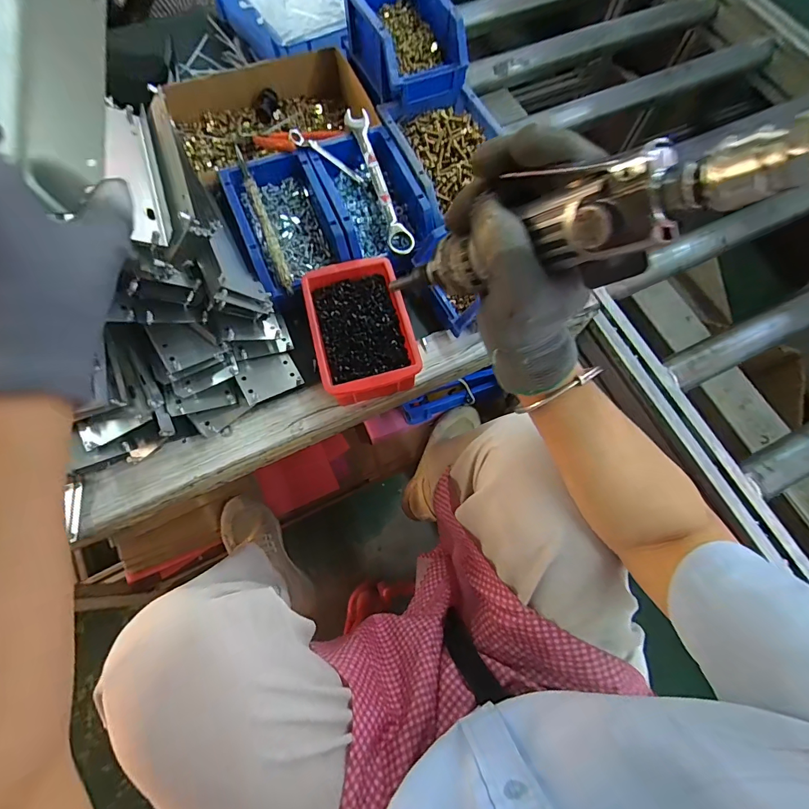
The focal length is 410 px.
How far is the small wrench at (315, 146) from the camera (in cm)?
48.3
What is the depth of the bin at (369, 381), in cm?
43.7
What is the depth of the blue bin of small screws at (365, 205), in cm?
48.8
